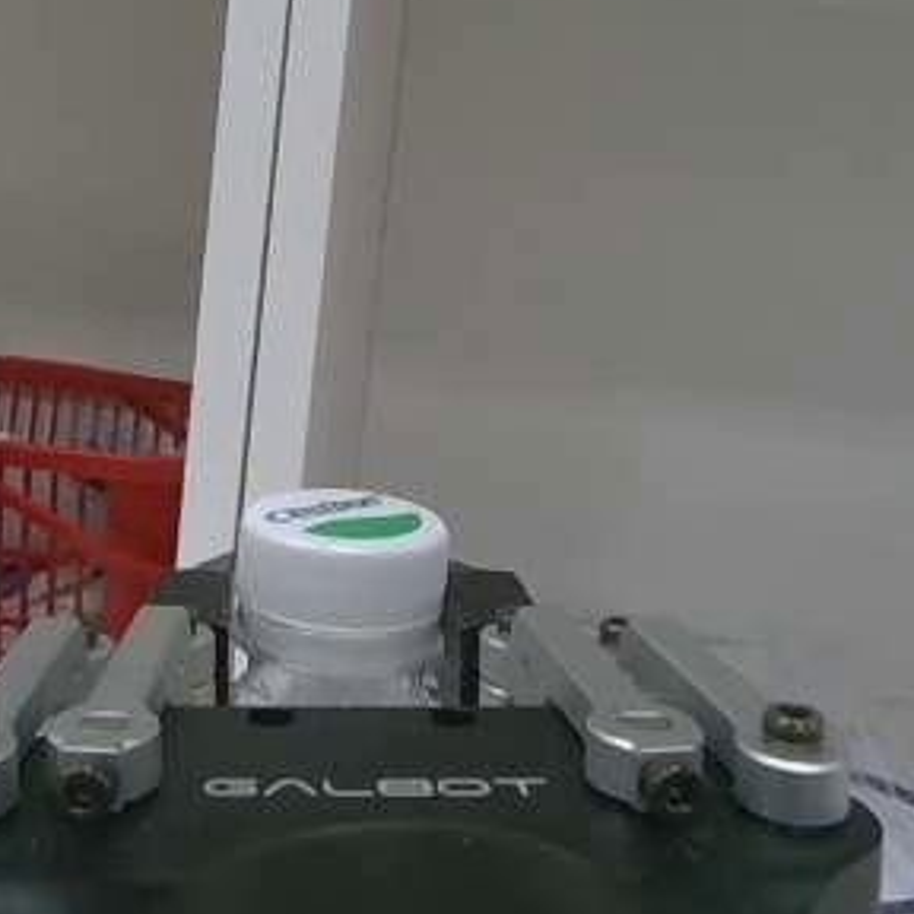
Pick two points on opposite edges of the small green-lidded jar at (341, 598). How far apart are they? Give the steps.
True size ≈ 3.2 cm
Opposite edges: (233, 598), (442, 598)
Size in pixels = 442 - 233 = 209 px
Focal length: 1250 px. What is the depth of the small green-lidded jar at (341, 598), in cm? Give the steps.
Depth = focal length * true size / size in pixels = 1250 * 3.2 / 209 = 19.1 cm
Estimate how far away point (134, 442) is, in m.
0.623
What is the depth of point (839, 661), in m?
0.599
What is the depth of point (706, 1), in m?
0.576
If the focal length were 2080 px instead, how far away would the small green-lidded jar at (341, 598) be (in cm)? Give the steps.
Depth = focal length * true size / size in pixels = 2080 * 3.2 / 209 = 31.8 cm
